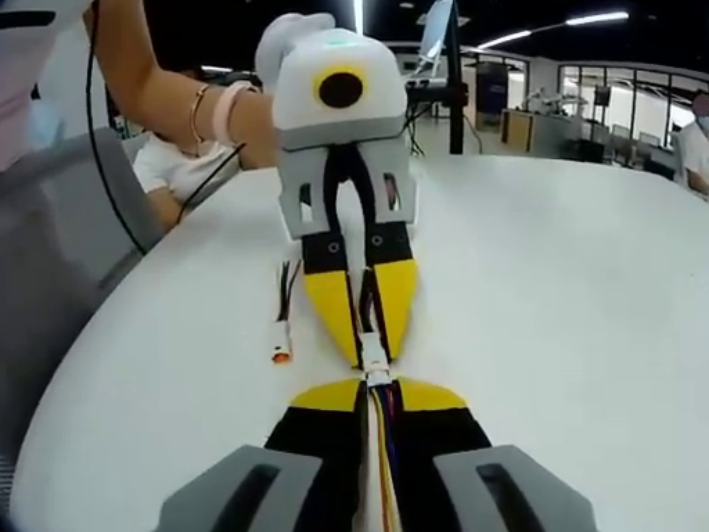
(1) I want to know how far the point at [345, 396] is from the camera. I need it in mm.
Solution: It's 99 mm away.
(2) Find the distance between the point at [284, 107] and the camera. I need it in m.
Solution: 0.134 m, roughly.
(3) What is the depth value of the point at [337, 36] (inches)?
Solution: The camera is 4.7 in from the point at [337, 36].
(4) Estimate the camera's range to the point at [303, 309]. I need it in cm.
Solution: The camera is 18.1 cm from the point at [303, 309].
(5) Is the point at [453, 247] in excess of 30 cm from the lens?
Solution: No.
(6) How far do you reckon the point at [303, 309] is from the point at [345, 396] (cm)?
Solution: The distance is about 8.9 cm.
